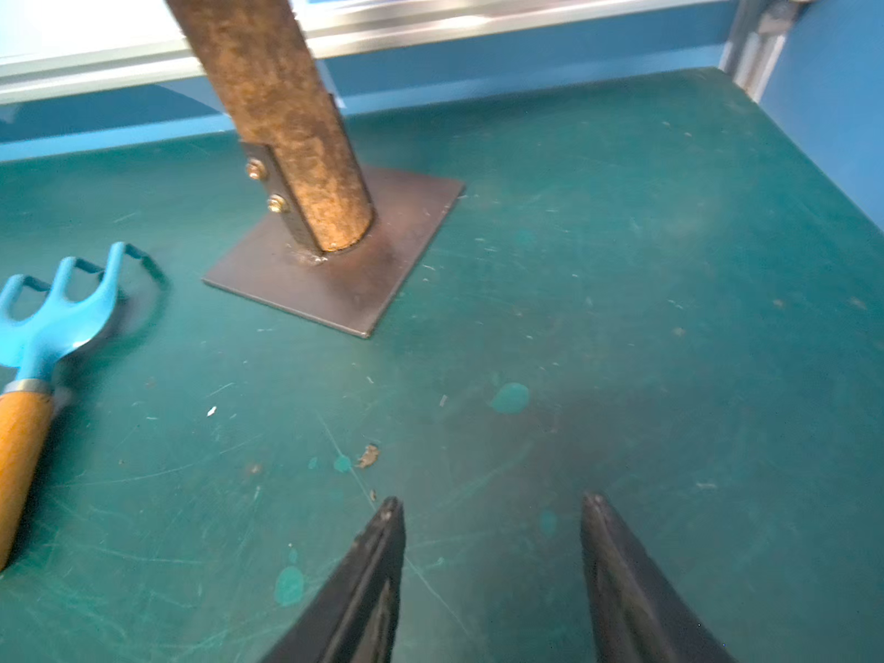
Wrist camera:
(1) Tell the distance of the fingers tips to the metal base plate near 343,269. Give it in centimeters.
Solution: 19.7 centimeters
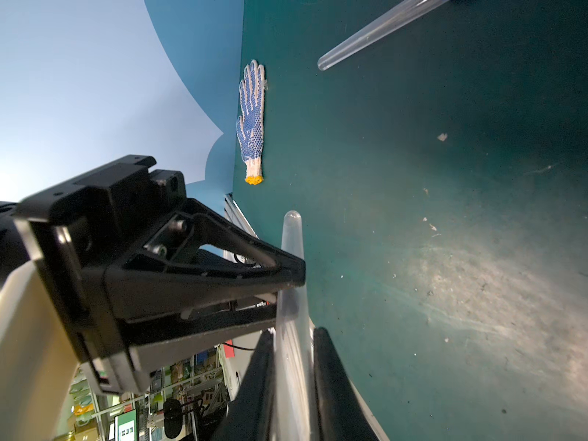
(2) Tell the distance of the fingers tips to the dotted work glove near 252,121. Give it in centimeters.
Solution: 42.5 centimeters
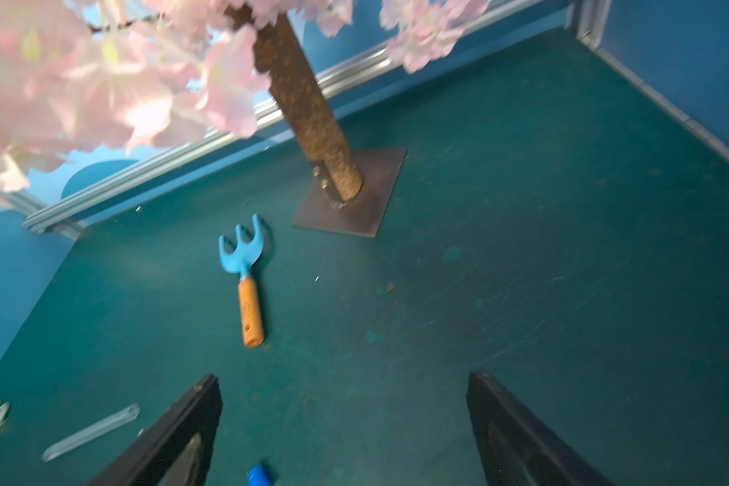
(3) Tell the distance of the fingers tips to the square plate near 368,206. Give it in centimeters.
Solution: 30.1 centimeters
